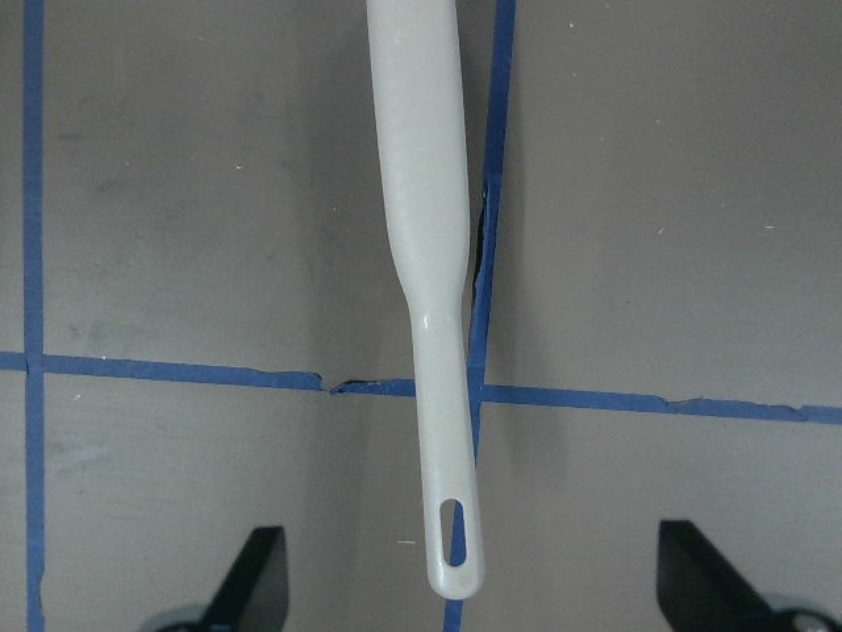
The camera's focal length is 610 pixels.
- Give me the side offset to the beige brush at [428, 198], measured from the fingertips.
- left: 0.4 in
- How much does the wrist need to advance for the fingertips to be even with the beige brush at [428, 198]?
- 4.6 in
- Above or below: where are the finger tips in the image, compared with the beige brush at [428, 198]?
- below
